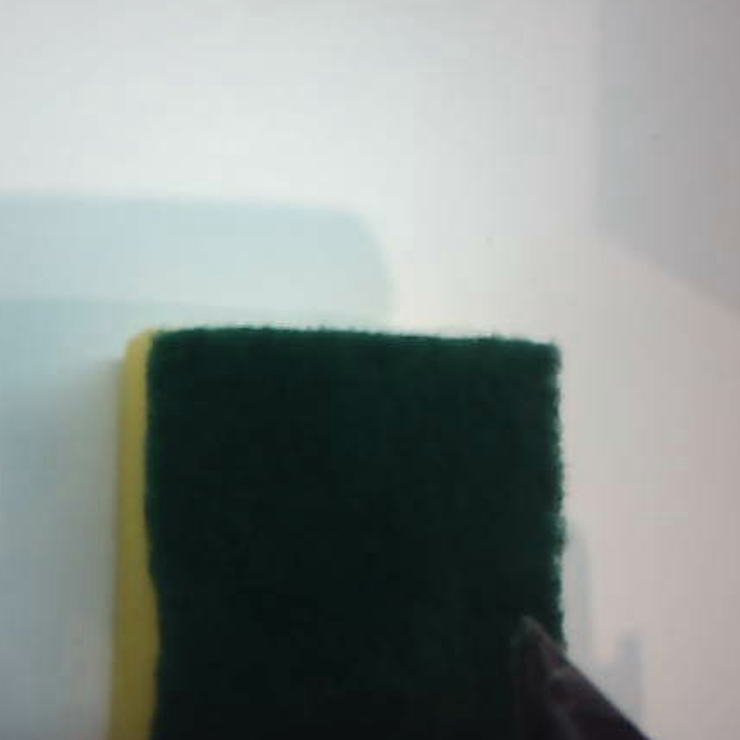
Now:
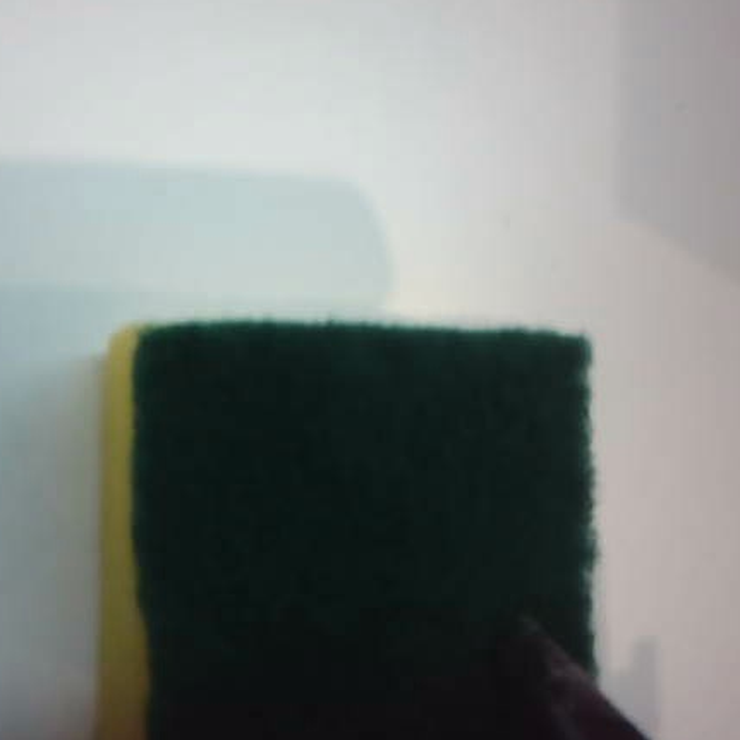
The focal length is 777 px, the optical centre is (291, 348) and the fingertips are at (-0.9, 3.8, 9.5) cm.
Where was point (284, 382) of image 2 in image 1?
[281, 379]
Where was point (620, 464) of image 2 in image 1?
[595, 465]
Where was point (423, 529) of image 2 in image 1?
[407, 515]
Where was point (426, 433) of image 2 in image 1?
[409, 429]
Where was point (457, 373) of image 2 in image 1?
[437, 375]
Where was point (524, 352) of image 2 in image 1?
[498, 358]
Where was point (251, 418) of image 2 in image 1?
[253, 410]
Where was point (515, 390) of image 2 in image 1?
[490, 392]
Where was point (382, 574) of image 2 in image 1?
[371, 553]
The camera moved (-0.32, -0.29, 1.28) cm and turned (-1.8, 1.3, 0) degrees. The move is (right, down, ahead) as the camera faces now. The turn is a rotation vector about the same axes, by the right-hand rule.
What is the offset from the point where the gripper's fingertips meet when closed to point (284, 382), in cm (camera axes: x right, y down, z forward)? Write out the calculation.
In image 1: (281, 379)
Lens distortion: small
With the camera's turn undone = (281, 379) rotated by (1.8, -1.3, 0) degrees = (263, 355)
Shift in y = 355 − 382 = -27 px
Pixels from centre = 355 − 348 = 7 px
Depth = (focal length × move down − pixels from centre × move ahead) ÷ shift = (777 × (-0.29) − 7 × 1.28) ÷ (-27) = (-225.33 − 8.96) ÷ (-27) = -234.29 ÷ (-27) = 8.7 cm
Right of the camera = (x − centre x) × depth ÷ focal length = (284 − 291) × 8.7 ÷ 777 = -0.1 cm
Down from the camera = (y − centre y) × depth ÷ focal length = (382 − 348) × 8.7 ÷ 777 = 0.4 cm
From the fingertips = (right, down, depth) − fingertips = (-0.1, 0.4, 8.7) − (-0.9, 3.8, 9.5) = (0.8, -3.4, -0.8) cm
Between the fingers? no
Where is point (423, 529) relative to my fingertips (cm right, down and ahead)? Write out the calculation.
In image 1: (407, 515)
Lens distortion: small
With the camera's turn undone = (407, 515) rotated by (1.8, -1.3, 0) degrees = (388, 489)
Shift in y = 489 − 529 = -40 px
Pixels from centre = 489 − 348 = 141 px
Depth = (focal length × move down − pixels from centre × move ahead) ÷ shift = (777 × (-0.29) − 141 × 1.28) ÷ (-40) = (-225.33 − 180.48) ÷ (-40) = -405.81 ÷ (-40) = 10.1 cm
Right of the camera = (x − centre x) × depth ÷ focal length = (423 − 291) × 10.1 ÷ 777 = 1.7 cm
Down from the camera = (y − centre y) × depth ÷ focal length = (529 − 348) × 10.1 ÷ 777 = 2.4 cm
From the fingertips = (right, down, depth) − fingertips = (1.7, 2.4, 10.1) − (-0.9, 3.8, 9.5) = (2.6, -1.4, 0.6) cm
Between the fingers? maybe
